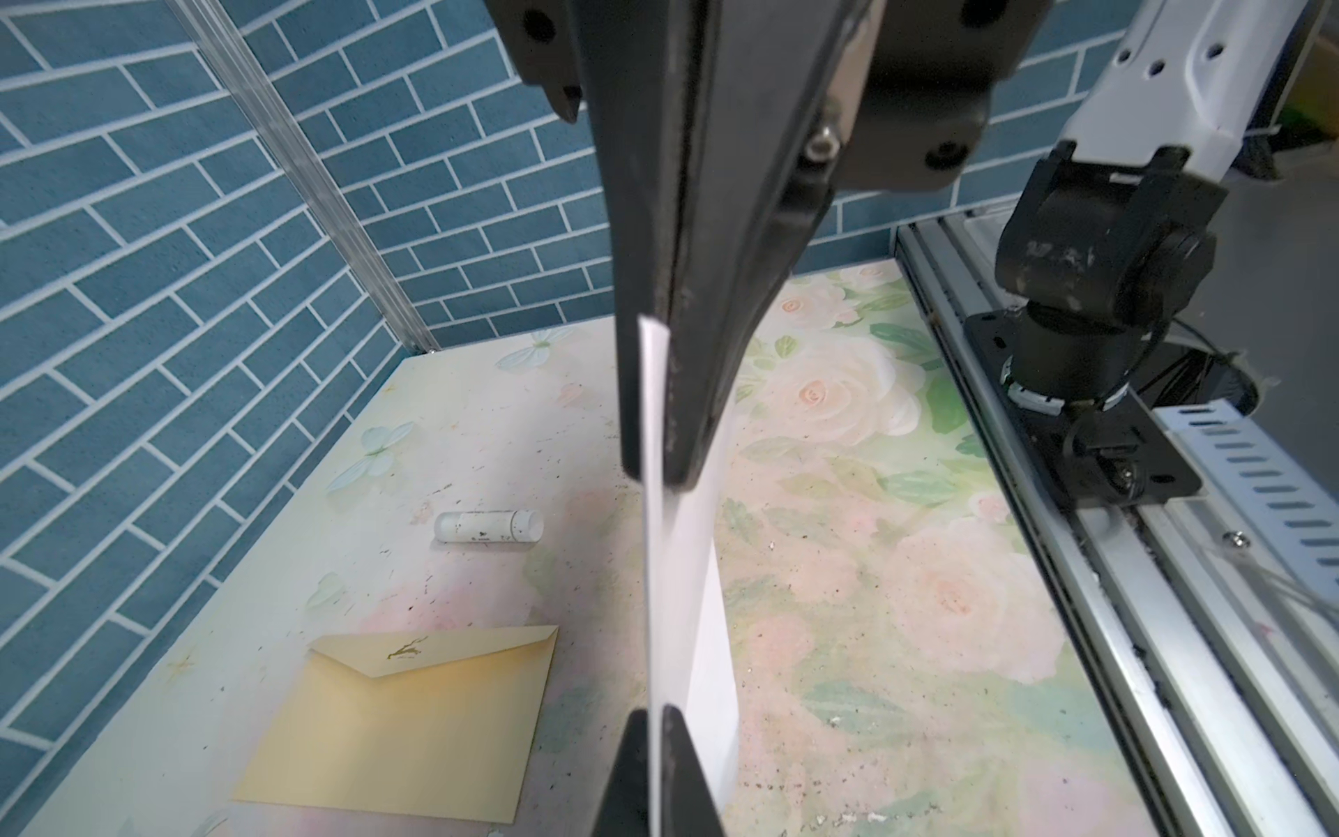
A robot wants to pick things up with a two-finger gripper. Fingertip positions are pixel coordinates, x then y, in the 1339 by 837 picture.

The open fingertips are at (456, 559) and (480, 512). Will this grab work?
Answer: Yes

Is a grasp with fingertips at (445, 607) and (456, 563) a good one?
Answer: No

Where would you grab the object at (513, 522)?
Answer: [[475, 564], [502, 508]]

